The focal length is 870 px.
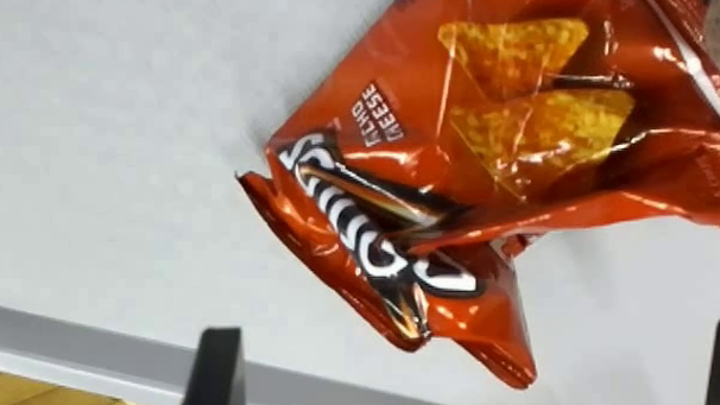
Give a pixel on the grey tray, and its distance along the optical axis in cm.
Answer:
(44, 78), 29.1 cm

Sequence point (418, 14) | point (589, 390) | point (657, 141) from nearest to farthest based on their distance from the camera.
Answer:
point (657, 141), point (418, 14), point (589, 390)

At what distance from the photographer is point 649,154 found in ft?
0.73

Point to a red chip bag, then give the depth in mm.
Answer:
(534, 78), 229 mm

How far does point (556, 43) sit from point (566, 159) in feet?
0.10

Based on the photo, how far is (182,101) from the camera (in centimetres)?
28.9

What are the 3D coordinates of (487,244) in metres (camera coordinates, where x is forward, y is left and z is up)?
(0.234, -0.034, -0.011)

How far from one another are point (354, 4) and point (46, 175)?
12.8 cm

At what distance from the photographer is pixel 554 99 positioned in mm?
226

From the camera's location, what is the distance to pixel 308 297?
316 millimetres

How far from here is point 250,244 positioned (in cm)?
30.9

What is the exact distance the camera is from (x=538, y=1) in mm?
234

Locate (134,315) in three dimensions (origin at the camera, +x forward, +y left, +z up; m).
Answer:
(0.330, 0.087, -0.044)

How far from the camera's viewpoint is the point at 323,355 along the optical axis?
327 mm

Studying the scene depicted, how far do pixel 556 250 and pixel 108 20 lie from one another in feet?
0.54

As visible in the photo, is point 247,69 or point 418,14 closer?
point 418,14

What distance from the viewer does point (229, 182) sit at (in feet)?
0.98

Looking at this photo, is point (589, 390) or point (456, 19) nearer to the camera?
point (456, 19)
